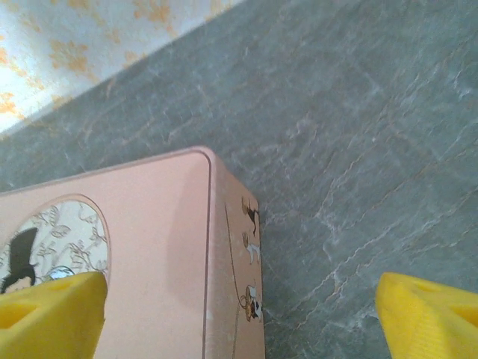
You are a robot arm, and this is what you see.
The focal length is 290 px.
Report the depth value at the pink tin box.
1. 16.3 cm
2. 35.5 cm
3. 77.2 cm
1
